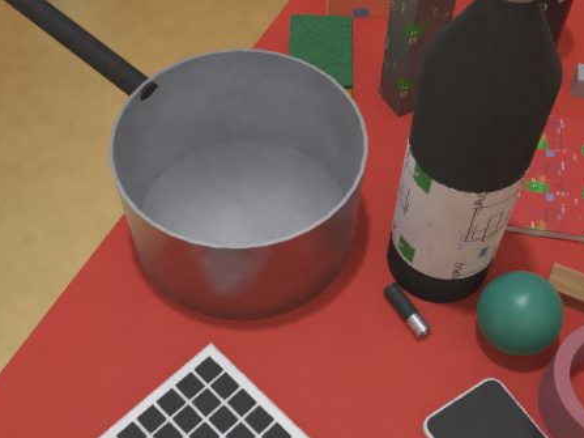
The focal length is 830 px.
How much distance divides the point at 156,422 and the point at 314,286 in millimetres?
166

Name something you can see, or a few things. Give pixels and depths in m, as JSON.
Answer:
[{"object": "bottle", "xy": [474, 132], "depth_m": 0.518}, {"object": "battery", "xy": [406, 310], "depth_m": 0.674}, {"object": "ball", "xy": [520, 313], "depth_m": 0.619}]

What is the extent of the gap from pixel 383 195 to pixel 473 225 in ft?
0.552

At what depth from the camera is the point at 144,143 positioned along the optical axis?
714mm

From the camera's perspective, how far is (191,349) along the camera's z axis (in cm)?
66.8

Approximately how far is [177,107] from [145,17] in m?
1.401

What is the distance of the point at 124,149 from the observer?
0.677 meters

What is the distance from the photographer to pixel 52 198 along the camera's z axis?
1731 mm

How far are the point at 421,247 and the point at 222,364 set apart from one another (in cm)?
17.9

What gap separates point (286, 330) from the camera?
67.9 cm

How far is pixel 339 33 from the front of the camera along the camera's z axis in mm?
843

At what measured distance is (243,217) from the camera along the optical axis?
73.8 centimetres

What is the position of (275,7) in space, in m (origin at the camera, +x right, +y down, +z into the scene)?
(-0.042, -0.524, 2.069)

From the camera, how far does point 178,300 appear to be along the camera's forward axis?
686mm

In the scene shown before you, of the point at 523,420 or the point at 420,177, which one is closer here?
the point at 420,177

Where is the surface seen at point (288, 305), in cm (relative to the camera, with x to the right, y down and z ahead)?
(-0.3, 7.1, 67.7)
